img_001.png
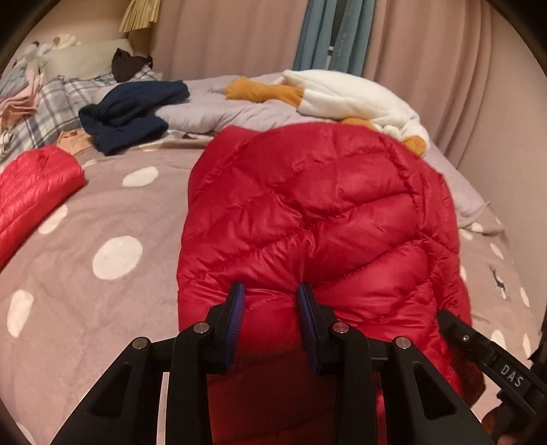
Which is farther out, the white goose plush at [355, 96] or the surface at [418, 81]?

The surface at [418, 81].

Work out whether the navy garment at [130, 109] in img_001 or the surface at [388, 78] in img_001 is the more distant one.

The surface at [388, 78] in img_001.

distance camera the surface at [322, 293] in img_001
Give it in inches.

4.6 in.

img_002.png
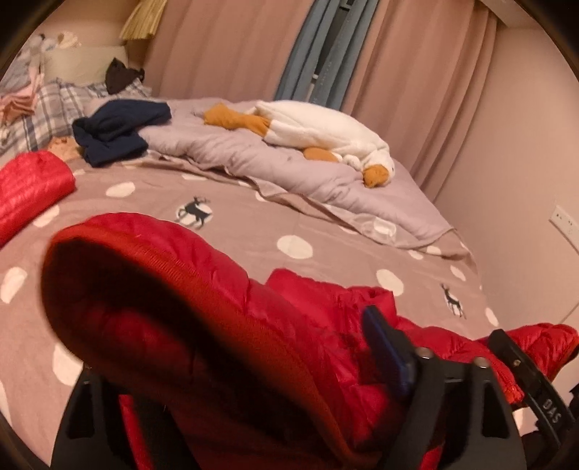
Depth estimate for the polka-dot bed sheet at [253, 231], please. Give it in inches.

15.5 in.

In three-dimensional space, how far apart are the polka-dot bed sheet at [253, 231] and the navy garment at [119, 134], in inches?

20.9 in.

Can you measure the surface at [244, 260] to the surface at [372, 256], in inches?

10.6 in.

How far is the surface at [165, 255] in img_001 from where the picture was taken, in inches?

8.0 in.

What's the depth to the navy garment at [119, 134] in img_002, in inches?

17.6 in.

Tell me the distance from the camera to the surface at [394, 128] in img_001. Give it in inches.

20.6 in.

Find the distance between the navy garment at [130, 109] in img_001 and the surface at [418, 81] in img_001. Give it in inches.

54.3 in.

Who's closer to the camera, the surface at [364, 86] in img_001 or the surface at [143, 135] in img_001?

The surface at [143, 135] in img_001.

